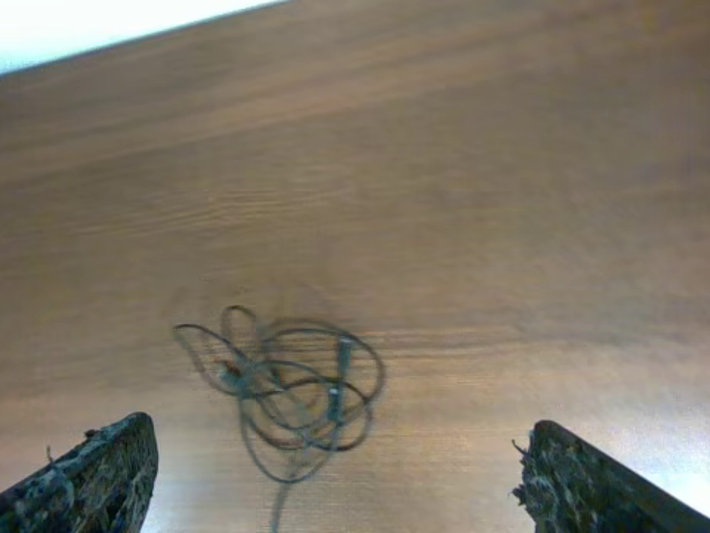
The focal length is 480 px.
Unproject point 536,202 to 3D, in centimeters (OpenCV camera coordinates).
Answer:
(17.4, -6.2, 46.4)

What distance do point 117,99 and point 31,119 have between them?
13.1 cm

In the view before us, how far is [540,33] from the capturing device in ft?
1.58

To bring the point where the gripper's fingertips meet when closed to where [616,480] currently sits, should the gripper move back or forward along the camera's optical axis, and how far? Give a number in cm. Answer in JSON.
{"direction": "back", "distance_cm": 2.6}

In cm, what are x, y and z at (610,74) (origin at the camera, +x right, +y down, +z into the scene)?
(24.6, -18.5, 46.3)

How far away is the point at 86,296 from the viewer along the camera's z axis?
56.2 centimetres

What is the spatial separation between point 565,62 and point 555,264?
0.20 meters

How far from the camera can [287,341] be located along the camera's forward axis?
50.1 cm

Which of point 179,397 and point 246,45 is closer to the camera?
point 179,397

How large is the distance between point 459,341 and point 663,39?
34.6cm

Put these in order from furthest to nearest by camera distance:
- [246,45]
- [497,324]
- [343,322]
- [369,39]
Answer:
1. [246,45]
2. [369,39]
3. [343,322]
4. [497,324]

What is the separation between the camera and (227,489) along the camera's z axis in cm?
49.7

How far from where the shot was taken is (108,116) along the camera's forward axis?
1.928ft

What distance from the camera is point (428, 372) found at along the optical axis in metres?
0.47

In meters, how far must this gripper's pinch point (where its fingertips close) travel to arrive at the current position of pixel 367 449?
0.40

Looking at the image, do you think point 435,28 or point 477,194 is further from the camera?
point 435,28

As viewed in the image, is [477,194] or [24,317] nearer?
[477,194]

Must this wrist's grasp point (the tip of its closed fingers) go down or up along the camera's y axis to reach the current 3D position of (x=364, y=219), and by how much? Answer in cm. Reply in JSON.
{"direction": "up", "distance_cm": 8.3}

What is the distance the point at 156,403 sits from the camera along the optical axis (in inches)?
20.70

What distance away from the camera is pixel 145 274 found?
0.55 meters

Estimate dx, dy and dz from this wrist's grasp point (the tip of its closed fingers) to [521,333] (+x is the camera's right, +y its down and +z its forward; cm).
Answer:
(15.8, 2.9, 35.7)

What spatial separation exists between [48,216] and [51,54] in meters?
0.21

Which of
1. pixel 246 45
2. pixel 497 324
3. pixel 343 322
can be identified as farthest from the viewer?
pixel 246 45

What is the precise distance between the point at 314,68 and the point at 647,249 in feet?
1.26

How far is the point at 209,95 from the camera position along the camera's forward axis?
1.835 ft

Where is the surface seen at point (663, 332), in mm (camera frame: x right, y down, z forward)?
(273, 58, 427)

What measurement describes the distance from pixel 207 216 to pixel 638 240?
437 millimetres
